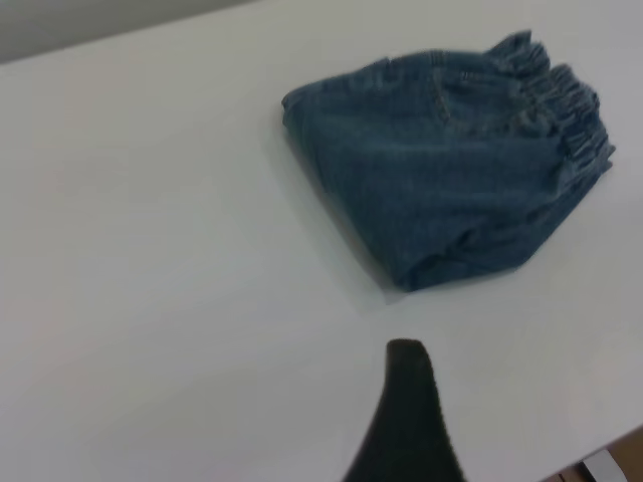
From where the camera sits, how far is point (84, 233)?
543mm

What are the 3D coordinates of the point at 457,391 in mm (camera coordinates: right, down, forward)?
(100, 110, 476)

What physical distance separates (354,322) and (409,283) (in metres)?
0.06

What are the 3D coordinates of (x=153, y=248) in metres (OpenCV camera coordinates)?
(-0.152, 0.000, 0.537)

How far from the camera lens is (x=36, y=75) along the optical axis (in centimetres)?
65.0

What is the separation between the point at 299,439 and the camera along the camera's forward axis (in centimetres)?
45.0

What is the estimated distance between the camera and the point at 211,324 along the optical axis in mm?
499

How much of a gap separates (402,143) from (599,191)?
20.3 centimetres

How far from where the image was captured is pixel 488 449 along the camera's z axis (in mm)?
453

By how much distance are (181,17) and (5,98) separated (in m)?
0.22

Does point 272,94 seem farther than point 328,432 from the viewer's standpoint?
Yes

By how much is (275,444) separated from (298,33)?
18.48 inches

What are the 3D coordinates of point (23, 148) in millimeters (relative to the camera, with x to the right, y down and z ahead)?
(-291, -96, 594)

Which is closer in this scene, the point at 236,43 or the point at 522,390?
the point at 522,390

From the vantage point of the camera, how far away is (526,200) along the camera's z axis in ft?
1.72

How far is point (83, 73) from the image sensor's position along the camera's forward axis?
2.151 ft

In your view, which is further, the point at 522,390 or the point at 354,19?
the point at 354,19

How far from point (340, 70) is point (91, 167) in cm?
28.0

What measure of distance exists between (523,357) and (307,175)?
0.26 metres

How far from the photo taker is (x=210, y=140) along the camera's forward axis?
61.2cm

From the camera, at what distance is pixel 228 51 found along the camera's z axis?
0.69 metres
